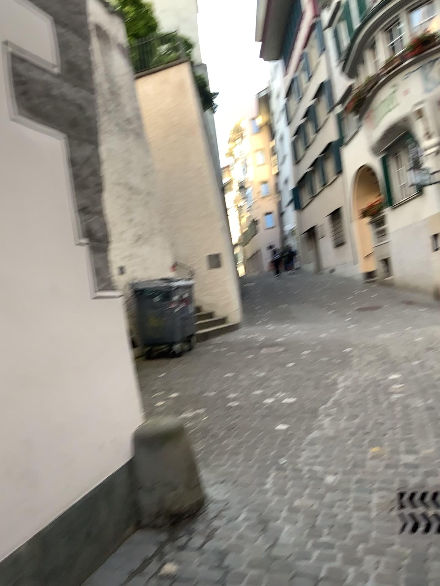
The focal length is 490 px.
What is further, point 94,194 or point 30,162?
point 94,194

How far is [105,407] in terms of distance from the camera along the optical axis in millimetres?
2516

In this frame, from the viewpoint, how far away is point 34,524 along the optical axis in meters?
1.97

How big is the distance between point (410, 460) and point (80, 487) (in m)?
1.98

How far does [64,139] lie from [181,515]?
2038 millimetres

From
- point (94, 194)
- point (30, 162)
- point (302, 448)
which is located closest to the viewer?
point (30, 162)

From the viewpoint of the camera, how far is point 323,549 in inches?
85.1

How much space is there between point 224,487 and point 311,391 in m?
2.14

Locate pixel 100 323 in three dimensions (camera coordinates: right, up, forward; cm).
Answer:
(-63, -19, 260)

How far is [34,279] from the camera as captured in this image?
2.18 m

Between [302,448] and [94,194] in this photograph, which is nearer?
[94,194]

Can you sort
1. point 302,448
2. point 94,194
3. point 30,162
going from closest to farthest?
point 30,162, point 94,194, point 302,448

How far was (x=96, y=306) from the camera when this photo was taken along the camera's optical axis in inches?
102

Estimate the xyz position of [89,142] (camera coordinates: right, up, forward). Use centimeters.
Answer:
(-72, 81, 273)

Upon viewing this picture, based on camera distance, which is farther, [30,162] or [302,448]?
[302,448]

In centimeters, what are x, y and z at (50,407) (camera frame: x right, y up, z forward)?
(-74, -53, 215)

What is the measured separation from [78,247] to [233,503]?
1613 mm

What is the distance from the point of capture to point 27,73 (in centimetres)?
231

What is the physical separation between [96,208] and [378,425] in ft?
8.41

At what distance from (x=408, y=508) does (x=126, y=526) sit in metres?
1.42

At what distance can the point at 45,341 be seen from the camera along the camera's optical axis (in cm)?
220

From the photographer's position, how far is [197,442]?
3725mm

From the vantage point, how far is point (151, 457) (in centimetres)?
255
